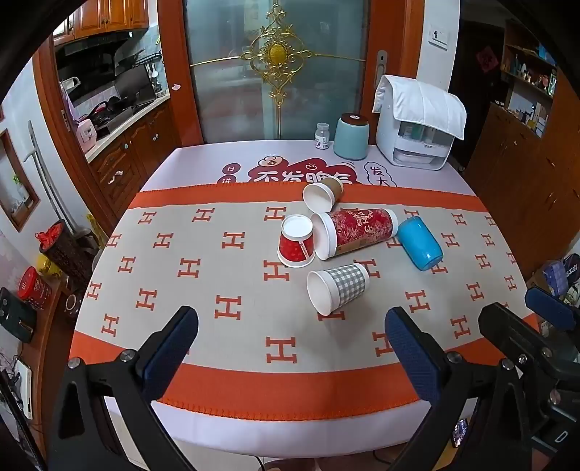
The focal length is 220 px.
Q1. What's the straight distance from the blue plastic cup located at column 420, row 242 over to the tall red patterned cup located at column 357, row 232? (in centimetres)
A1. 13.8cm

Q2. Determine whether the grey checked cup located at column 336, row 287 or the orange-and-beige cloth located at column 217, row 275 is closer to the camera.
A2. the grey checked cup

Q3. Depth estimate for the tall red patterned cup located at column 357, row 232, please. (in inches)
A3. 14.9in

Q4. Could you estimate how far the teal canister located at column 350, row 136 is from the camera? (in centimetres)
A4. 59.7cm

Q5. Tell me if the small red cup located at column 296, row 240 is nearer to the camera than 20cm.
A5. no

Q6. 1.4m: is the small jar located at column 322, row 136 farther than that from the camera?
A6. no

